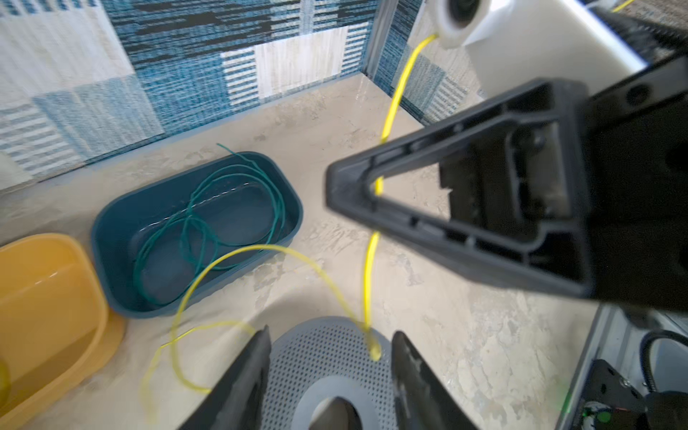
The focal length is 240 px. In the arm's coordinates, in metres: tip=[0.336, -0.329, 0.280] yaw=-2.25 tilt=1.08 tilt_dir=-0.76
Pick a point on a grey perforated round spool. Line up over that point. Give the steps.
Grey perforated round spool: pixel (323, 366)
Spot straight below the gripper: (299, 372)
Gap right in the picture ~ 0.025 m
Gap up in the picture ~ 0.005 m
Picture right, in the arm's axes = (cos(yaw), sin(yaw)) = (cos(-2.25), sin(-2.25)) = (-0.628, -0.778)
Picture up, in the arm's axes = (-sin(yaw), cos(yaw)) = (0.778, -0.628)
Move = gap right * picture right + gap up * picture up = 0.025 * (-0.628, -0.778) + 0.005 * (0.778, -0.628) = (-0.012, -0.023) m
Target = tip + move = (0.336, -0.329) + (-0.012, -0.023) = (0.324, -0.352) m
Distance to move = sqrt((-0.012)**2 + (-0.023)**2) = 0.026 m
Already lined up (within 0.02 m)? 0.026 >= 0.02, so no
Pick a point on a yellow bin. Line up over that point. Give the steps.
Yellow bin: pixel (61, 327)
Spot straight below the gripper: (299, 372)
Gap right in the picture ~ -0.284 m
Gap up in the picture ~ 0.047 m
Picture right, in the arm's axes = (cos(yaw), sin(yaw)) = (cos(-2.25), sin(-2.25)) = (-0.628, -0.778)
Picture up, in the arm's axes = (-sin(yaw), cos(yaw)) = (0.778, -0.628)
Move = gap right * picture right + gap up * picture up = -0.284 * (-0.628, -0.778) + 0.047 * (0.778, -0.628) = (0.215, 0.191) m
Target = tip + move = (0.336, -0.329) + (0.215, 0.191) = (0.551, -0.138) m
Distance to move = sqrt(0.215**2 + 0.191**2) = 0.288 m
Already lined up (within 0.02 m)? 0.288 >= 0.02, so no
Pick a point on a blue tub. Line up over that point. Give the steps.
Blue tub: pixel (235, 209)
Spot straight below the gripper: (299, 372)
Gap right in the picture ~ -0.117 m
Gap up in the picture ~ 0.219 m
Picture right, in the arm's axes = (cos(yaw), sin(yaw)) = (cos(-2.25), sin(-2.25)) = (-0.628, -0.778)
Picture up, in the arm's axes = (-sin(yaw), cos(yaw)) = (0.778, -0.628)
Move = gap right * picture right + gap up * picture up = -0.117 * (-0.628, -0.778) + 0.219 * (0.778, -0.628) = (0.244, -0.047) m
Target = tip + move = (0.336, -0.329) + (0.244, -0.047) = (0.580, -0.376) m
Distance to move = sqrt(0.244**2 + (-0.047)**2) = 0.248 m
Already lined up (within 0.02 m)? 0.248 >= 0.02, so no
